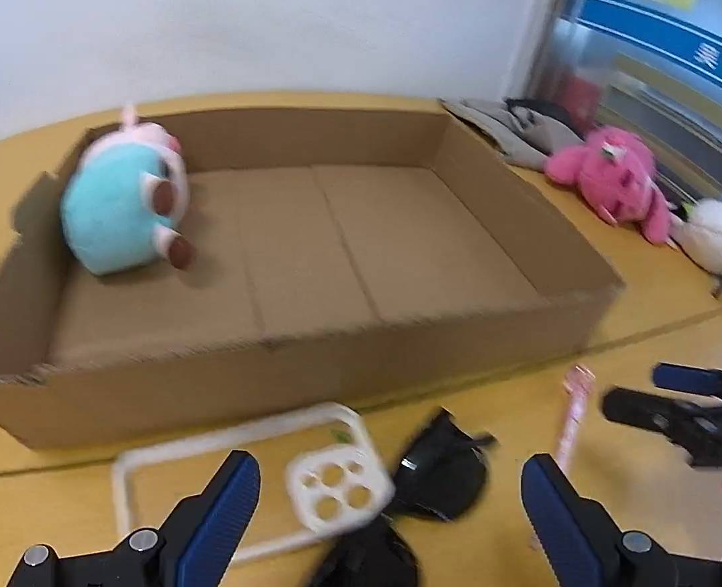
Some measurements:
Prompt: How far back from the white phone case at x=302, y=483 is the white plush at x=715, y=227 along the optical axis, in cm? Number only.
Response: 28.4

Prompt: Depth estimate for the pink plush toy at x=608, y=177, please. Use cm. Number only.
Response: 53.4

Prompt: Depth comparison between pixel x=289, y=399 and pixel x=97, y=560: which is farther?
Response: pixel x=289, y=399

